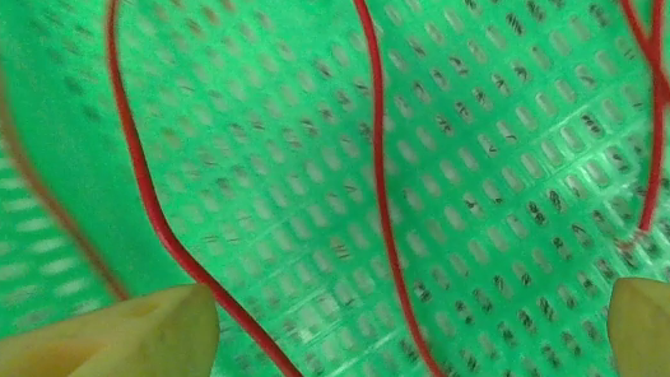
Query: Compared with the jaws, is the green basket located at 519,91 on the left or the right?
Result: right
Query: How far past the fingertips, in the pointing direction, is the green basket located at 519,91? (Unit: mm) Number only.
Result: 62
